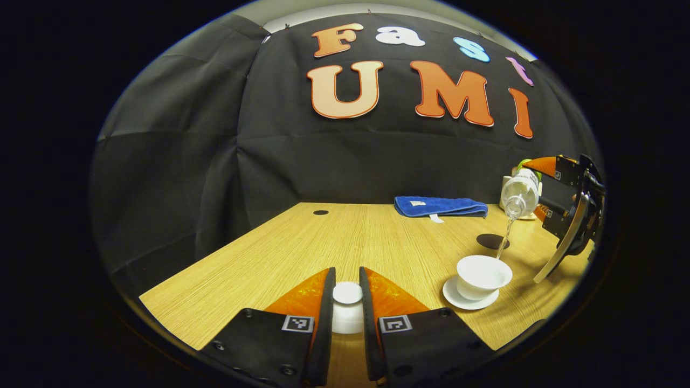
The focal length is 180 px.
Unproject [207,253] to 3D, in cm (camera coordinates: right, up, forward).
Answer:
(-52.6, -24.2, 46.1)

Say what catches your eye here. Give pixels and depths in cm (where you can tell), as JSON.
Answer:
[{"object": "white teacup lid", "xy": [348, 307]}, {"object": "tilted water bottle", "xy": [521, 194]}, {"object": "worktop", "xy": [302, 243], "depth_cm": 38.1}, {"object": "dark coaster", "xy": [492, 241]}, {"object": "open teacup", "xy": [483, 276]}]

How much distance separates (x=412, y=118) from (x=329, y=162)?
388mm

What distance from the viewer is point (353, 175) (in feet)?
2.262

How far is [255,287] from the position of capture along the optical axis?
0.203 meters

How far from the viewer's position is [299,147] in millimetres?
655

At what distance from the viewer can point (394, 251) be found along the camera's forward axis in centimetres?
34.2

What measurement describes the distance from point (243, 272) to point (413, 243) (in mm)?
367

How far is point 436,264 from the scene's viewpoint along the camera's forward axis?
0.274m

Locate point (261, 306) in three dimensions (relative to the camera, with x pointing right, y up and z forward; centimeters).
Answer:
(-11.2, -16.5, 16.3)

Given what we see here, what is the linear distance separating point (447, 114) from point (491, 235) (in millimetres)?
517

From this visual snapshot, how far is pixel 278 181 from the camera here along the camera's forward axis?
2.309ft

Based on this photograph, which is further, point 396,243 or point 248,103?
point 248,103

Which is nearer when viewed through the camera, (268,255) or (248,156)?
(268,255)

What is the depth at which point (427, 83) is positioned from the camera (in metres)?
0.479

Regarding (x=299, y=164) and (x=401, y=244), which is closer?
(x=401, y=244)

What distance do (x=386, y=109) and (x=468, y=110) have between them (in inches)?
13.59

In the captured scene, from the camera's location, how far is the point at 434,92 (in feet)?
1.601
